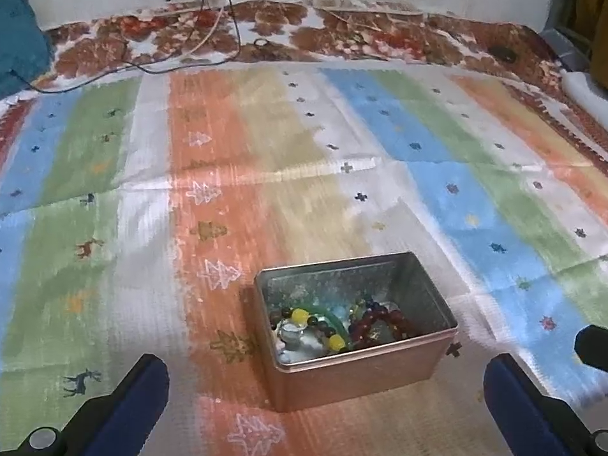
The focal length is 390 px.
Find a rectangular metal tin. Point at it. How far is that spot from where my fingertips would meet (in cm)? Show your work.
Where the fingertips would meet: at (324, 352), depth ≈ 13.1 cm
Rectangular metal tin: at (363, 379), depth ≈ 28.0 cm
Forward = object depth - fingertip depth = 28.0 - 13.1 = 14.9 cm
Right of the fingertips ≈ 2.9 cm
Down from the fingertips ≈ 6.1 cm
Straight-line distance = √(forward² + right² + down²) = √(14.9² + 2.9² + 6.1²) = 16.4 cm
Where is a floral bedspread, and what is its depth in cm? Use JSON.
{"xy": [332, 28], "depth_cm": 93.1}
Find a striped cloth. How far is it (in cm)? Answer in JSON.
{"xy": [217, 187], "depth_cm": 46.3}
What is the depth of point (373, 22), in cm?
98.0
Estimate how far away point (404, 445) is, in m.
0.26
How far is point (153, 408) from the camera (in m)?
0.10
